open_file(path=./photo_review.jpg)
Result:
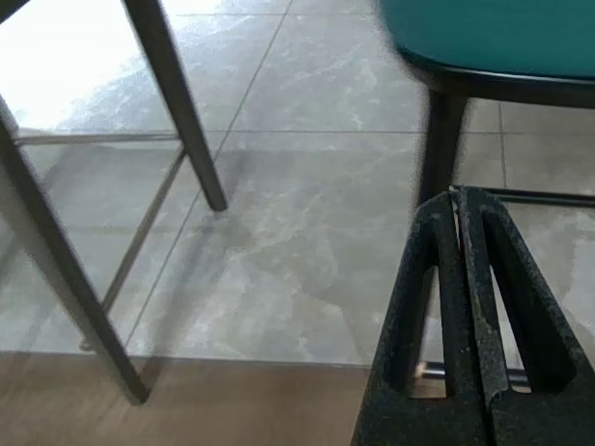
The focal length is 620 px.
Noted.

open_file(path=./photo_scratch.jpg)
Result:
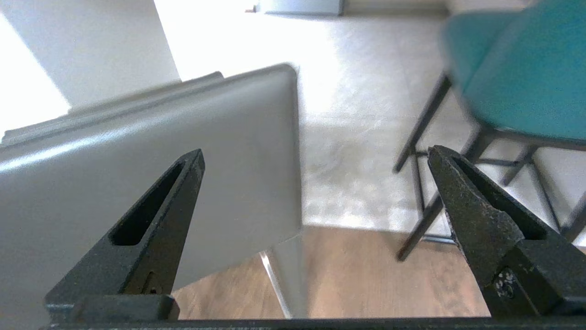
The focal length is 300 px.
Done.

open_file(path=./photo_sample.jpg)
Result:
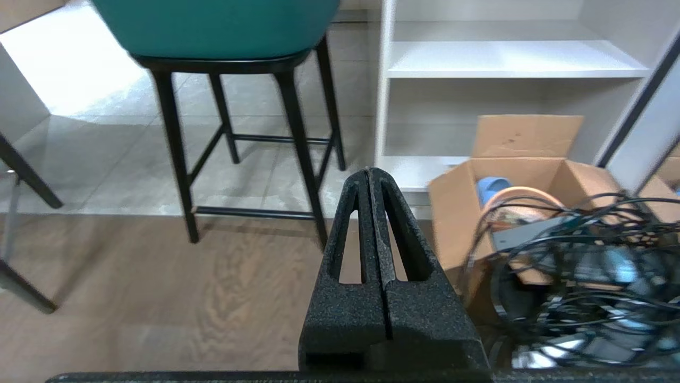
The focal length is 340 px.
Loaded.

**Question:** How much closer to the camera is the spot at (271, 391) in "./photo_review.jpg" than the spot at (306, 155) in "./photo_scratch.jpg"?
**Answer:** 33.2 centimetres

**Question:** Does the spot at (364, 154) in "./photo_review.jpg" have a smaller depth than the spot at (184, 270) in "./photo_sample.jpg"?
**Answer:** no

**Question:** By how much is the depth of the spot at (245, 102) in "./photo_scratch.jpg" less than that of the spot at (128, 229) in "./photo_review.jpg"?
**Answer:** 100.3 centimetres

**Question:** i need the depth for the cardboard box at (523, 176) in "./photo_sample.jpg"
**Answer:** approx. 89.7 centimetres

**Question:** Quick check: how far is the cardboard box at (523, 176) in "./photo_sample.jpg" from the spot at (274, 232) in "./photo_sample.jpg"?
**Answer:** approx. 69.6 centimetres

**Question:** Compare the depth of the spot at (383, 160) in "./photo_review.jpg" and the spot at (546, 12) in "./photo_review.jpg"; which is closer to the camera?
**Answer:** the spot at (546, 12) in "./photo_review.jpg"

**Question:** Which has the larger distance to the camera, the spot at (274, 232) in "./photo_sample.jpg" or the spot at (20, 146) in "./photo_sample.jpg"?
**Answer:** the spot at (20, 146) in "./photo_sample.jpg"

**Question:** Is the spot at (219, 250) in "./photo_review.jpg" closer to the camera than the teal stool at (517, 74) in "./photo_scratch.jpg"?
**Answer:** no

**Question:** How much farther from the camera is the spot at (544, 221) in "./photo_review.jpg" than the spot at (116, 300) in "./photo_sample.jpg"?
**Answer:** 19.4 centimetres

